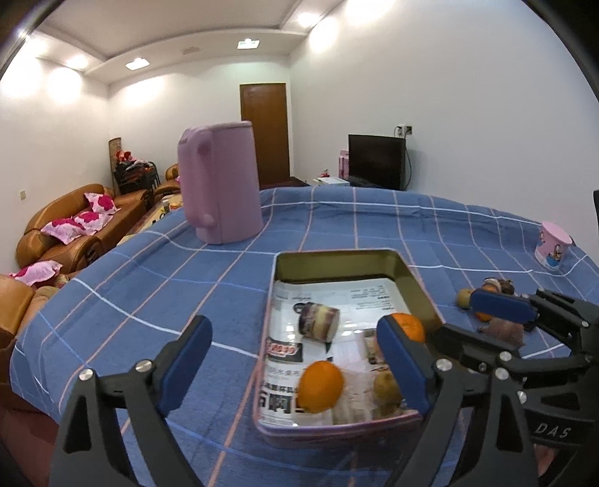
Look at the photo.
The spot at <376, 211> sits 43.8 centimeters from the camera.
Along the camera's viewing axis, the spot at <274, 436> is 9.9 centimeters out.
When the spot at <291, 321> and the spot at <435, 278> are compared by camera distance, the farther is the spot at <435, 278>.
